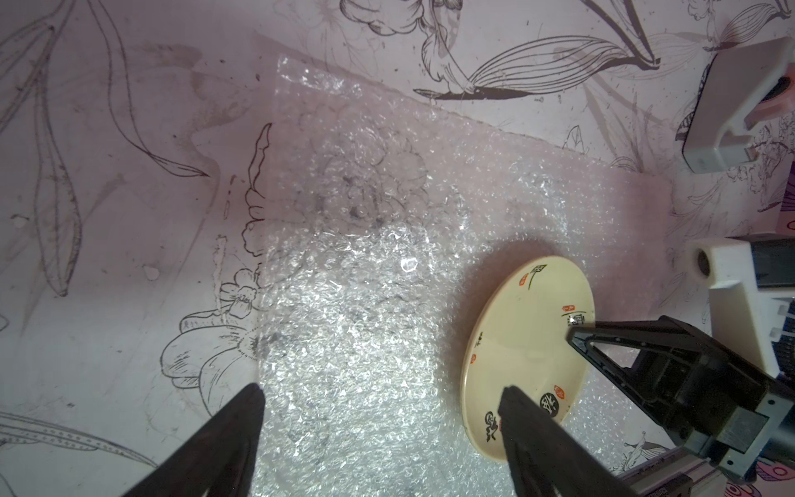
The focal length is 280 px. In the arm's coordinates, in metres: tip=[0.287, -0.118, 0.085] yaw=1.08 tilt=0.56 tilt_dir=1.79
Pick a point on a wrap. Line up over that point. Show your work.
Wrap: pixel (366, 301)
Spot straight below the gripper: (332, 321)
Gap right in the image: about 0.022 m
Gap up in the image: about 0.008 m
Image right, in the arm's axes = (cos(yaw), sin(yaw)) = (cos(1.08), sin(1.08)) = (0.471, 0.882)
Image up, in the arm's axes = (-sin(yaw), cos(yaw)) = (-0.882, 0.471)
Move = gap right * image right + gap up * image up = 0.022 * (0.471, 0.882) + 0.008 * (-0.882, 0.471) = (0.003, 0.023) m
New position = tip + move = (0.287, -0.118) + (0.003, 0.023) = (0.290, -0.095) m
Distance to move = sqrt(0.003^2 + 0.023^2) = 0.023 m
Lined up before the move (within 0.02 m)? 0.023 >= 0.02, so no
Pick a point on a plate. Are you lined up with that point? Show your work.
Plate: pixel (525, 344)
Spot straight below the gripper: (332, 321)
Gap right in the image: about 0.161 m
Gap up in the image: about -0.044 m
Image right, in the arm's axes = (cos(yaw), sin(yaw)) = (cos(1.08), sin(1.08)) = (0.471, 0.882)
Image up, in the arm's axes = (-sin(yaw), cos(yaw)) = (-0.882, 0.471)
Move = gap right * image right + gap up * image up = 0.161 * (0.471, 0.882) + (-0.044) * (-0.882, 0.471) = (0.115, 0.121) m
New position = tip + move = (0.287, -0.118) + (0.115, 0.121) = (0.402, 0.003) m
Distance to move = sqrt(0.115^2 + 0.121^2) = 0.167 m
Lined up (within 0.02 m)? 0.167 >= 0.02, so no
